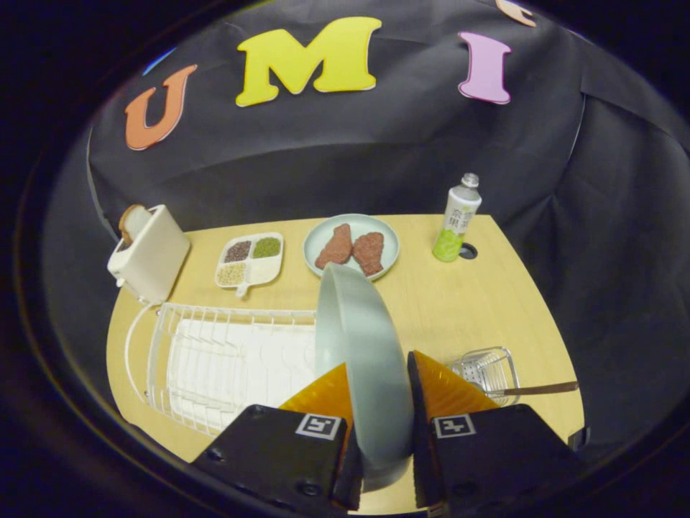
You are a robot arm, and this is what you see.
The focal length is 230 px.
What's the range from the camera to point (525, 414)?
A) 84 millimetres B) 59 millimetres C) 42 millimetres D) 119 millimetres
C
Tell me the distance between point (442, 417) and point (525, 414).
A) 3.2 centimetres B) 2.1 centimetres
A
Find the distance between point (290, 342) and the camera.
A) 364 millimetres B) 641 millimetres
A
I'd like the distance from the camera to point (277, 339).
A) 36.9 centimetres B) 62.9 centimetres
A
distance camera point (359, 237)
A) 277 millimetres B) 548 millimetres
B
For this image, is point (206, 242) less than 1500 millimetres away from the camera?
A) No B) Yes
B
